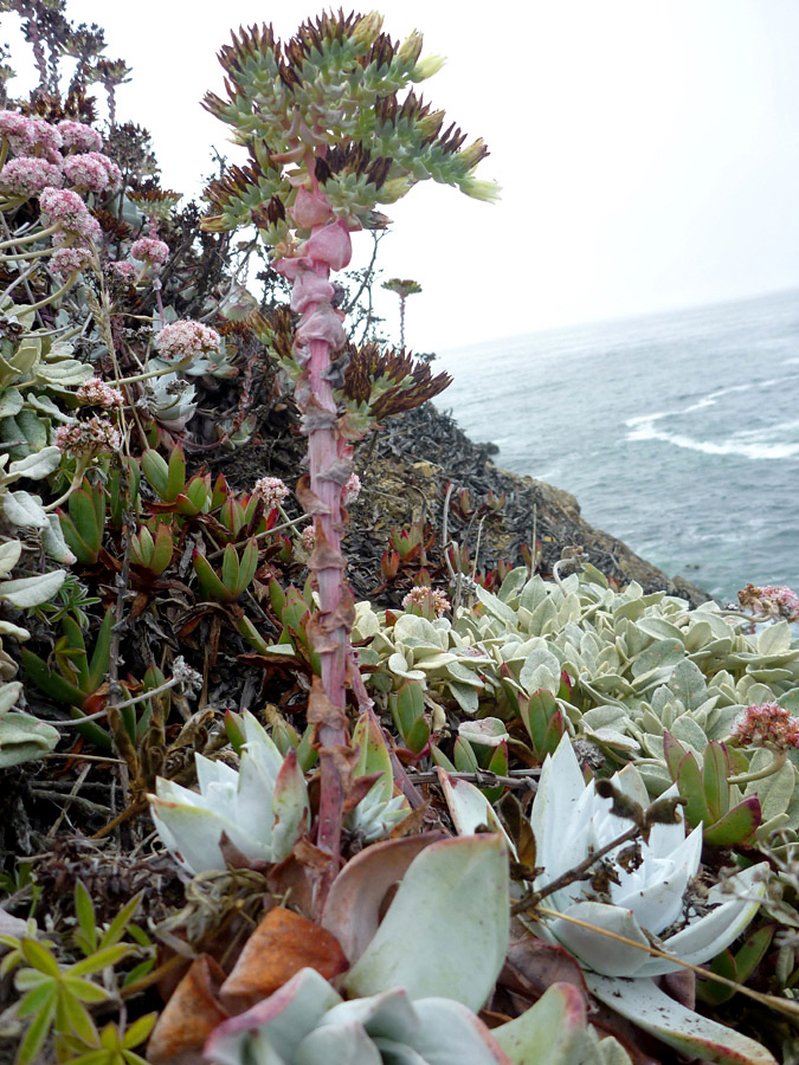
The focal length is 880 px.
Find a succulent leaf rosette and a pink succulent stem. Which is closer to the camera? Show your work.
Succulent leaf rosette: pixel (635, 889), depth: about 36.8 cm
Pink succulent stem: pixel (323, 504), depth: about 32.6 cm
Compare the depths: 32.6 < 36.8
Answer: pink succulent stem
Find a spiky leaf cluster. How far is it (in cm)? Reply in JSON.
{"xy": [333, 124], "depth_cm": 30.7}
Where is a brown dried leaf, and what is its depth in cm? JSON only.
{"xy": [281, 957], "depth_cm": 27.1}
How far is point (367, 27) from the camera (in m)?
0.30
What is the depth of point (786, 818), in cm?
44.1
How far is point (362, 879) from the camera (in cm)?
30.0
